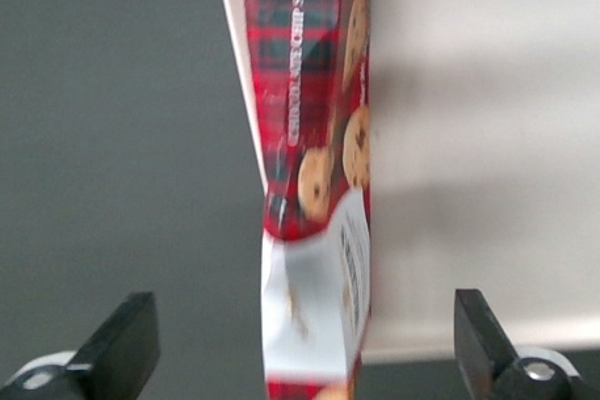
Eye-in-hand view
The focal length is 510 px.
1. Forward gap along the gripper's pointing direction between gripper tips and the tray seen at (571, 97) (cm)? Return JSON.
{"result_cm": 7.6}
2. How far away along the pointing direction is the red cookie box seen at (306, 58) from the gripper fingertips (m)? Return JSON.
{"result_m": 0.023}
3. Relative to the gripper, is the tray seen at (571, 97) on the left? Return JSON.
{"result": false}
